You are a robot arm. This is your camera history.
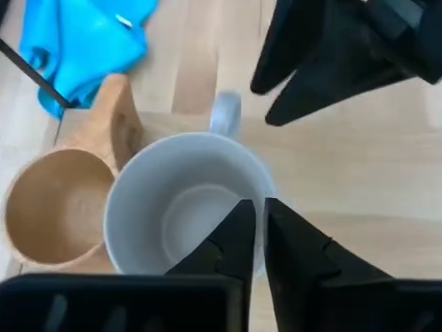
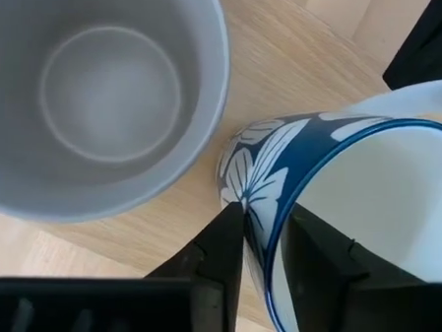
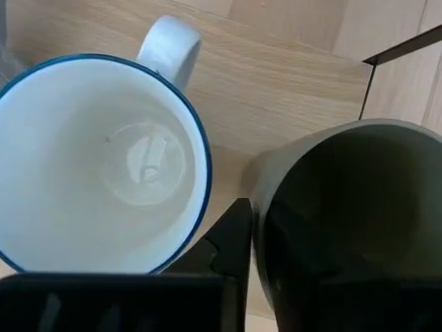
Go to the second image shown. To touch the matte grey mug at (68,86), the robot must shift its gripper 4.0 in left, 1.3 in up and 3.4 in forward.
